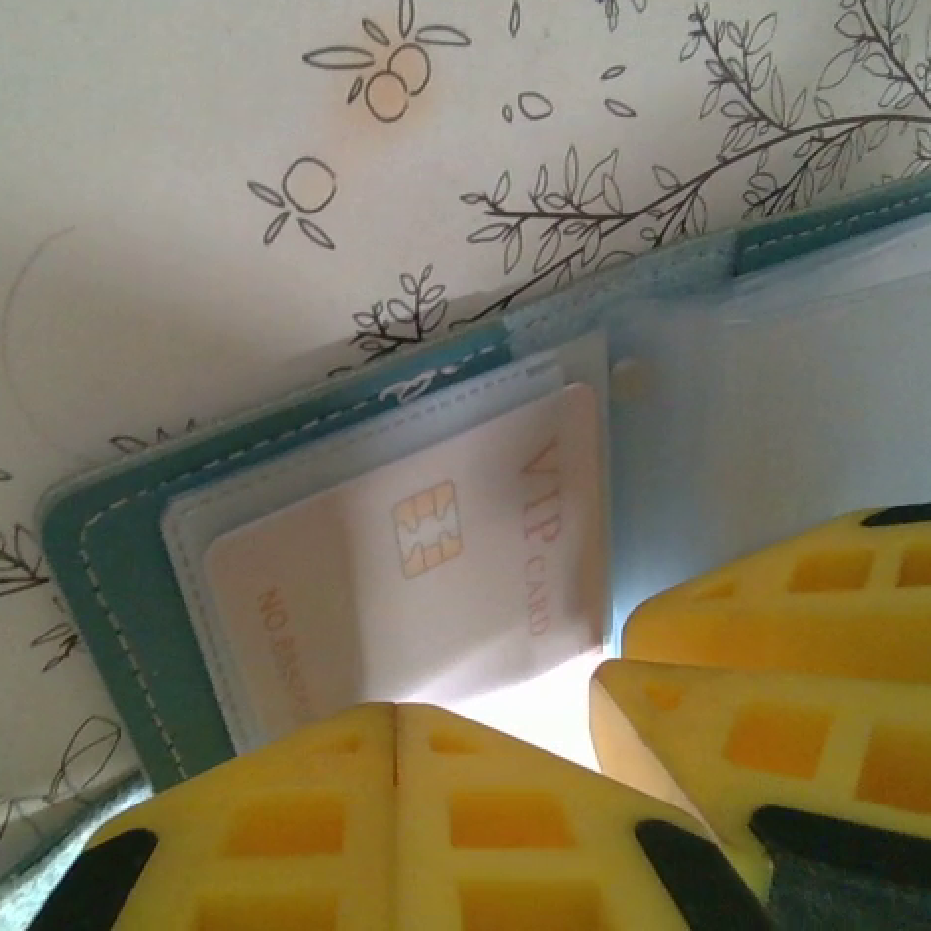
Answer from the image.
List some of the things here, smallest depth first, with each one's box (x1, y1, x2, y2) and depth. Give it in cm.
- white VIP card: [160, 340, 605, 751]; 8.1 cm
- white VIP card: [204, 385, 609, 743]; 10.1 cm

